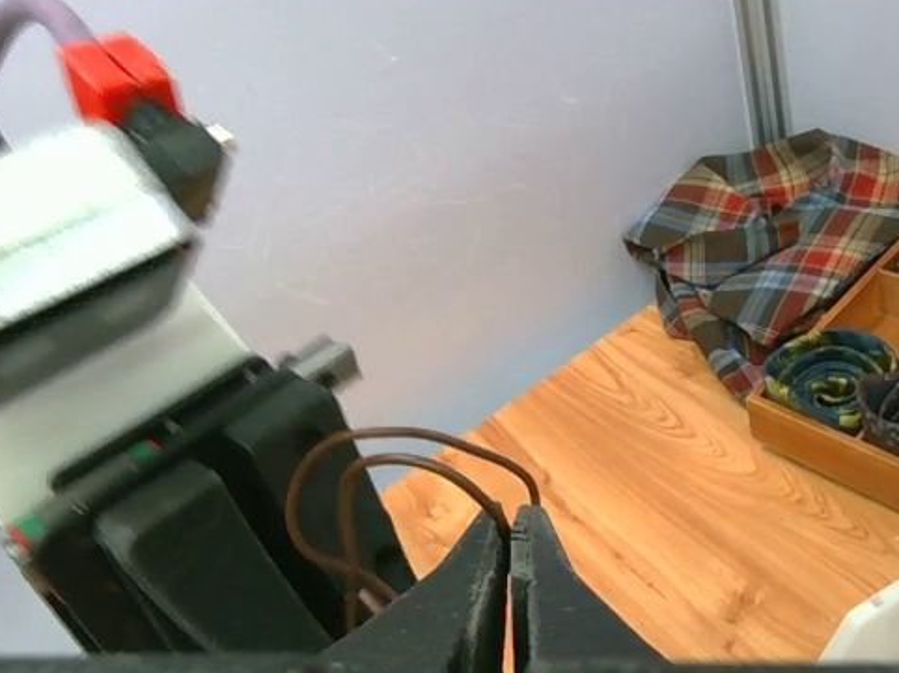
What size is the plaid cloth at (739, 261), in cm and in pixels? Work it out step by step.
Physical size ≈ 26.3 cm
Opposite edges: (668, 329), (865, 144)
Size in the image = √((865 − 668)² + (329 − 144)²) = 270 px
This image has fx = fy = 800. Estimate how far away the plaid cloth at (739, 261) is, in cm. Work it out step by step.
Distance = focal length × physical size ÷ size in the image = 800 × 26.3 ÷ 270 = 77.9 cm
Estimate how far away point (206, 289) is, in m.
0.629
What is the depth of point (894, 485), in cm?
54.5
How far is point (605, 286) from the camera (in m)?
0.844
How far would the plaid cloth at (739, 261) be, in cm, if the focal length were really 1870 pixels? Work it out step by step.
Distance = focal length × physical size ÷ size in the image = 1870 × 26.3 ÷ 270 = 182.2 cm
